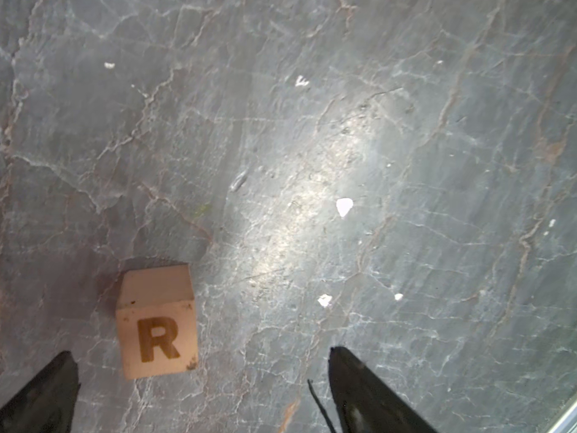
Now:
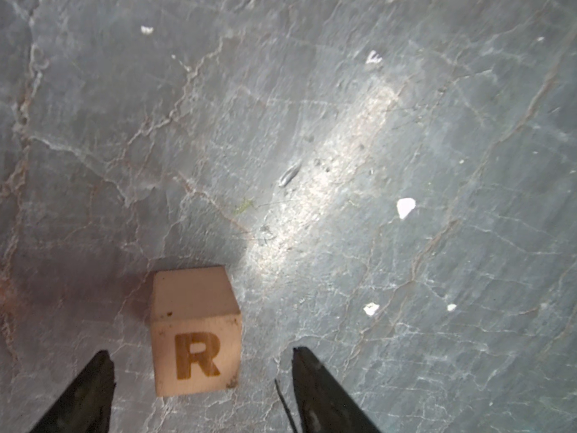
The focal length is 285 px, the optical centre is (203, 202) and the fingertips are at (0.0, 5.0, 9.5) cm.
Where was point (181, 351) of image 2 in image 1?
[144, 335]
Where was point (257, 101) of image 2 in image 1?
[206, 120]
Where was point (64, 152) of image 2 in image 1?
[42, 168]
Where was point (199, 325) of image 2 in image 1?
[158, 310]
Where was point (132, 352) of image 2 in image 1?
[107, 347]
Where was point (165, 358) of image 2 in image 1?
[130, 342]
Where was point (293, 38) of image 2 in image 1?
[232, 67]
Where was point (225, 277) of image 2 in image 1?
[186, 272]
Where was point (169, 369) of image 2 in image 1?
[134, 353]
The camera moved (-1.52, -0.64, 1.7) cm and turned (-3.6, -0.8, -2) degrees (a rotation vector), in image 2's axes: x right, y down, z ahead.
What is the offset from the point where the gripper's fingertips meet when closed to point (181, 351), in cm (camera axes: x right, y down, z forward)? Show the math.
Same point in image 1: (144, 335)
Lens distortion: small
With the camera's turn undone = (144, 335) rotated by (3.6, 0.8, 2) degrees = (145, 311)
Disparity in y = 311 - 351 = -40 px
Pixels from centre = 311 - 202 = 109 px
Depth = (focal length * move down - pixels from centre * move ahead) / disparity = (285 * (-0.64) - 109 * 1.7) / (-40) = (-182.4 - 185.3) / (-40) = -367.7 / (-40) = 9.2 cm
Right of the camera ≈ -0.7 cm
Down from the camera ≈ 4.5 cm
From the fingertips = (right, down, depth) - fingertips = (-0.7, 4.5, 9.2) - (0.0, 5.0, 9.5) = (-0.7, -0.5, -0.3) cm
Between the fingers? yes
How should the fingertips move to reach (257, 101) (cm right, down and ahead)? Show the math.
Same point in image 1: (206, 120)
Lens distortion: small
With the camera's turn undone = (206, 120) rotated by (3.6, 0.8, 2) degrees = (213, 100)
Disparity in x = 213 - 257 = -44 px
Pixels from centre = 213 - 203 = 10 px
Depth = (focal length * move right - pixels from centre * move ahead) / disparity = (285 * (-1.52) - 10 * 1.7) / (-44) = (-433.2 - 17) / (-44) = -450.2 / (-44) = 10.2 cm
Right of the camera ≈ 2.0 cm
Down from the camera ≈ -3.4 cm
From the fingertips = (right, down, depth) - fingertips = (2.0, -3.4, 10.2) - (0.0, 5.0, 9.5) = (2.0, -8.4, 0.7) cm
Between the fingers? no
